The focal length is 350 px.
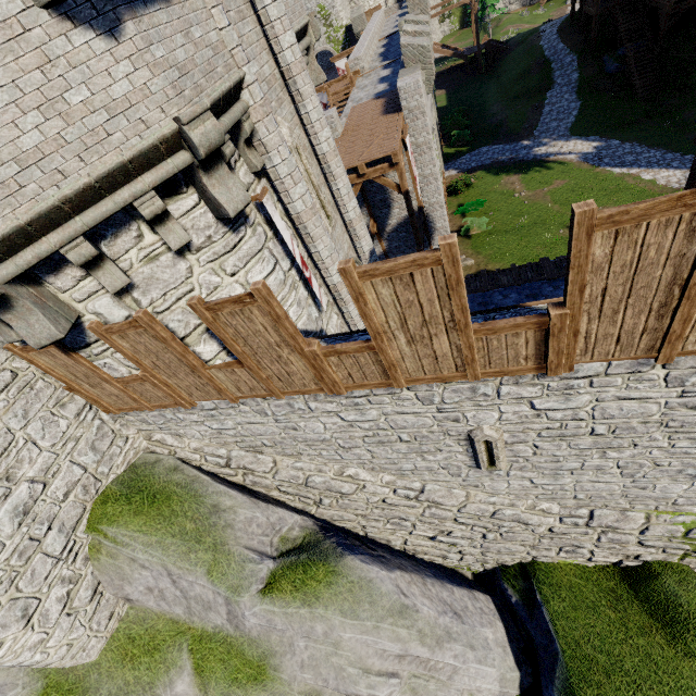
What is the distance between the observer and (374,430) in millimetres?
6281

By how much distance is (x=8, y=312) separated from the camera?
14.6 ft

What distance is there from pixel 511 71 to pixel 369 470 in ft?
159

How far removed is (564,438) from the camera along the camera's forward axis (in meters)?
5.59

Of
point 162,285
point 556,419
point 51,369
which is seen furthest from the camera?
point 51,369

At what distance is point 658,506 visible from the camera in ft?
23.4

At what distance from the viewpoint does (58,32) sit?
11.4 ft

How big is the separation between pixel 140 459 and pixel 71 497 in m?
1.43

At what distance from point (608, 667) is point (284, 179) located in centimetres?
1255

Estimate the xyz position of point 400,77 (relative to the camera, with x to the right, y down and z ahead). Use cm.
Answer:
(231, -1182, 1523)

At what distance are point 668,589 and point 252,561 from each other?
9544 mm

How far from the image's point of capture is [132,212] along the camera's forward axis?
489cm

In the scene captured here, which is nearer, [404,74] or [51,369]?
[51,369]

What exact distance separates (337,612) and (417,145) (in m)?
17.8

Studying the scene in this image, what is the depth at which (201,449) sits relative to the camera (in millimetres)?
7969

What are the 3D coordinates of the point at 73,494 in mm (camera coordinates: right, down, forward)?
(-5197, 2768, 6586)

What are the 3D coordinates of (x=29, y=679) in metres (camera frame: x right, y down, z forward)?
(-5.87, 6.11, 6.43)

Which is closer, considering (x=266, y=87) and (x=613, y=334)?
(x=613, y=334)

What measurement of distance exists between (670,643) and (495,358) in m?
9.04

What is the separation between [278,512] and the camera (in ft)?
27.3

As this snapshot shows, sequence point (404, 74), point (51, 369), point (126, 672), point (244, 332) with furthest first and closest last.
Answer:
point (404, 74)
point (126, 672)
point (51, 369)
point (244, 332)

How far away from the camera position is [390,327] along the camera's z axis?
4.15m

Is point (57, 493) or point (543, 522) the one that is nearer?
point (57, 493)
